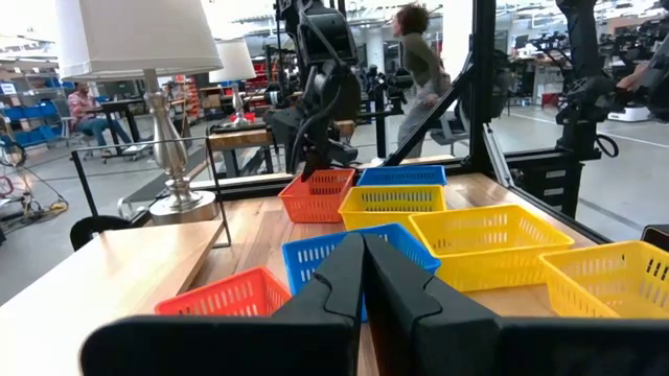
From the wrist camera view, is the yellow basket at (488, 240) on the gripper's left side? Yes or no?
No
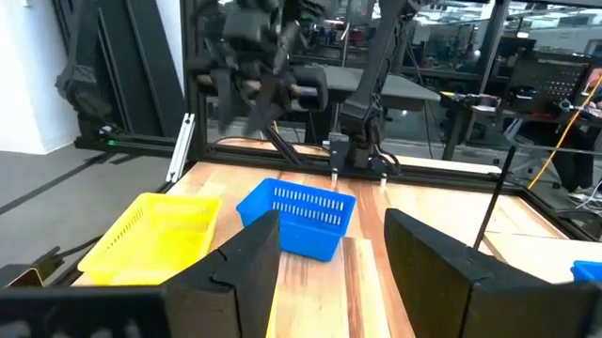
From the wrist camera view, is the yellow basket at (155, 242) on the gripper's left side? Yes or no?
Yes
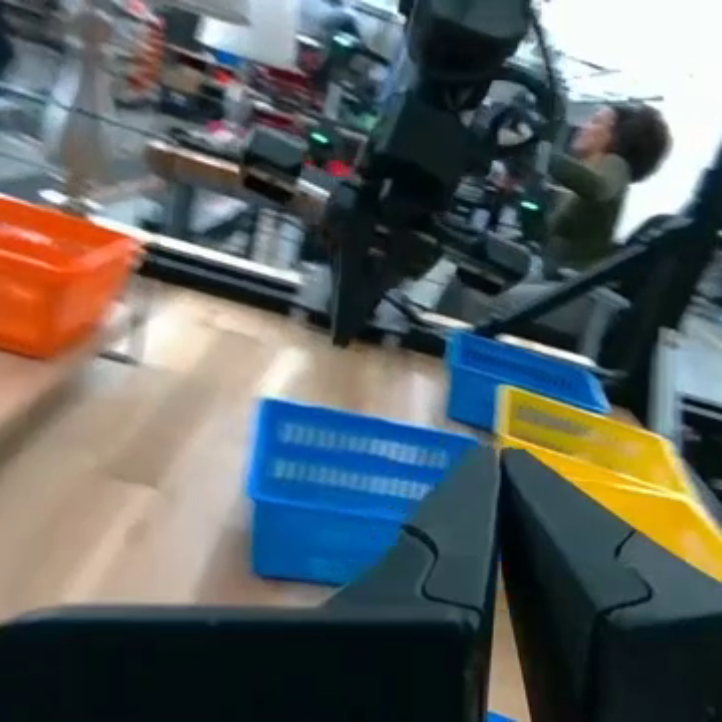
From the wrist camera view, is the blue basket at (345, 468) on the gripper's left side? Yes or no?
Yes
